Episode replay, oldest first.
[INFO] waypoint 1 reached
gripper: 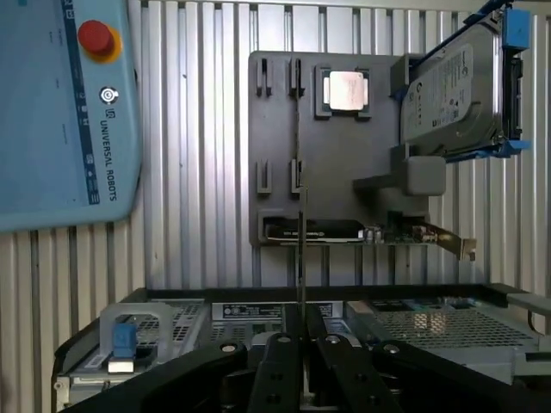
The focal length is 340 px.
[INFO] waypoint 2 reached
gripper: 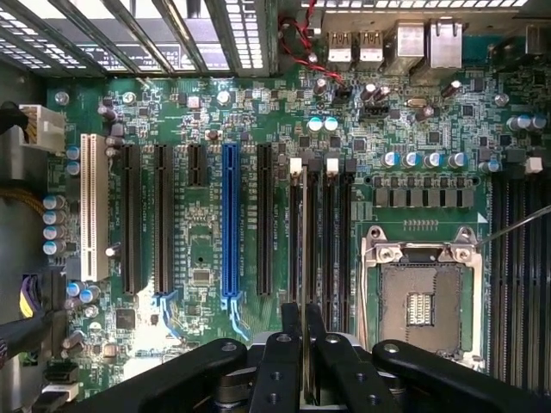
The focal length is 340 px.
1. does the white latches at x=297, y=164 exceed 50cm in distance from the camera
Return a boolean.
False
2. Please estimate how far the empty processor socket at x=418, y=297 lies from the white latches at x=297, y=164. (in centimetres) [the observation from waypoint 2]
11.1cm
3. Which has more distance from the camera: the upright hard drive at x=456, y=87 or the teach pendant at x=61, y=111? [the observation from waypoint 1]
The teach pendant
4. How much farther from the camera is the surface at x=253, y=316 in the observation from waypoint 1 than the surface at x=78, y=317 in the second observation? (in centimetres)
15.6cm
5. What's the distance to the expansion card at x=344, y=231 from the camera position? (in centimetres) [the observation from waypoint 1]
31.1cm
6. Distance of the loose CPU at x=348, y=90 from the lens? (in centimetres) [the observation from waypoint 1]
36.7cm
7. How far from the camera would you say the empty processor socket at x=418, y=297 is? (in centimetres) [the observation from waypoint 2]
20.7cm
